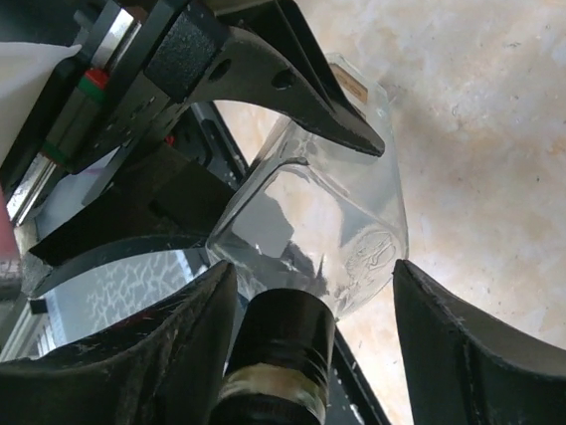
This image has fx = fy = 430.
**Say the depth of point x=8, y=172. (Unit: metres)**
0.123 m

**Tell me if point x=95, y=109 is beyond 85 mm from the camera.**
Yes

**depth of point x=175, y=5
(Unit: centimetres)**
9.8 cm

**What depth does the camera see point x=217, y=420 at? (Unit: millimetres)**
99 mm

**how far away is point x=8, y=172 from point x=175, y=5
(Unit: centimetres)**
6.6 cm

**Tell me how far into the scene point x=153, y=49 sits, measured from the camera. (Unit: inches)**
4.1 in

